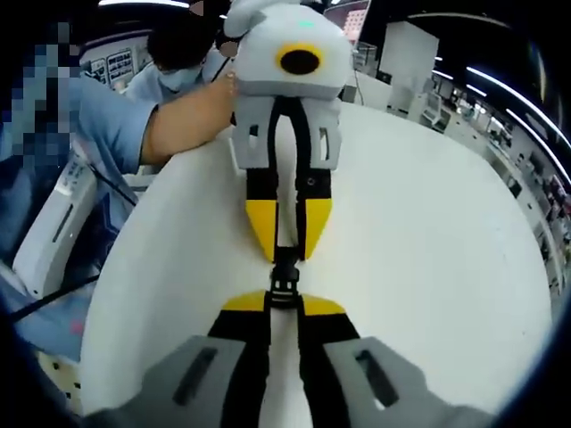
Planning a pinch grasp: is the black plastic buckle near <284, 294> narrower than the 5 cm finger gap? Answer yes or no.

yes

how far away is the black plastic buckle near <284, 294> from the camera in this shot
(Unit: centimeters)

about 12.8 cm

